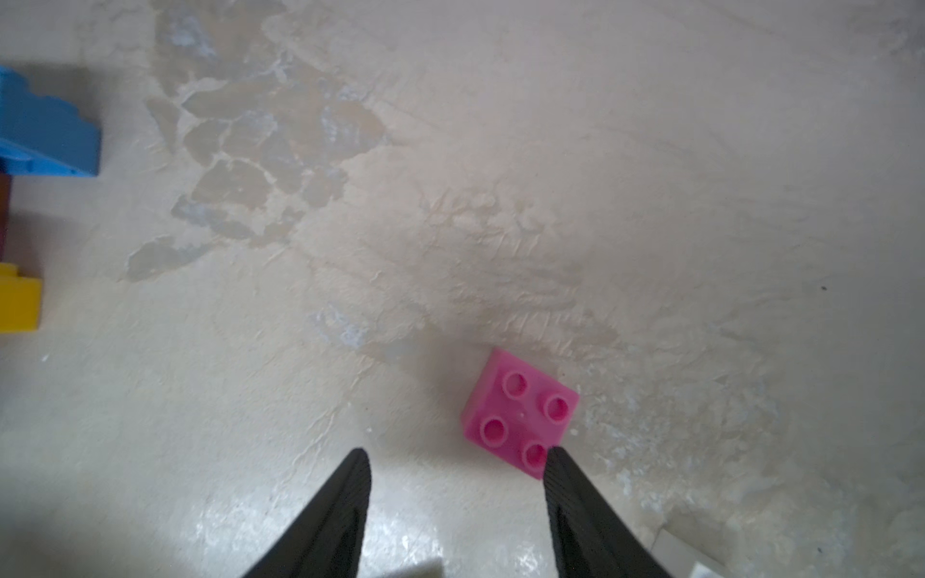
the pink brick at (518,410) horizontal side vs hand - right
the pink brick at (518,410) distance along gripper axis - 2.3 cm
